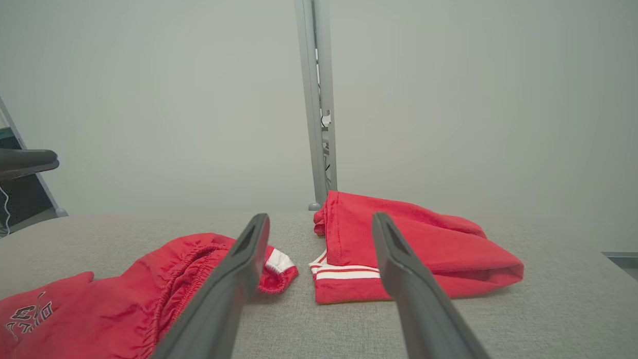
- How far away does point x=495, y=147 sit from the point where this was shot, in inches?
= 25.2
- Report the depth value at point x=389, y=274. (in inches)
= 3.2
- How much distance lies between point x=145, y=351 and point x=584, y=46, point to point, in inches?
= 34.9
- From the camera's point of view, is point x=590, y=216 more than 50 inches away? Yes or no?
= No.
